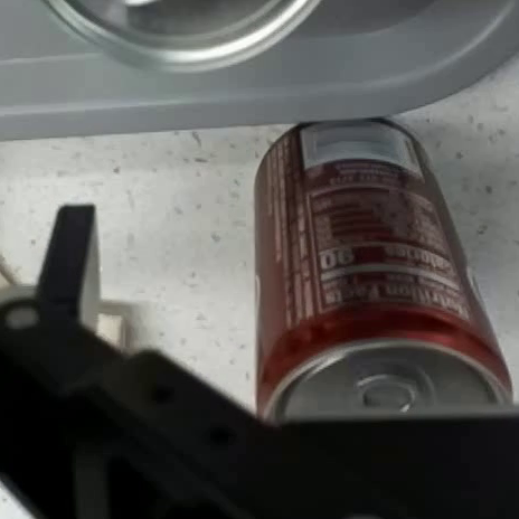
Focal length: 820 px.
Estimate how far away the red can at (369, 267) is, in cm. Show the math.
Physical span ≈ 5.2 cm
Endpoints: (255, 272), (465, 263)
Span in the image = √((465 - 255)² + (272 - 263)²) = 210 px
Distance = focal length × physical span / span in the image = 820 × 5.2 / 210 = 20.3 cm
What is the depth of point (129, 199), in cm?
28.1
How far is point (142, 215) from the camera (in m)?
0.283
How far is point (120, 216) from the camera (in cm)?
28.5
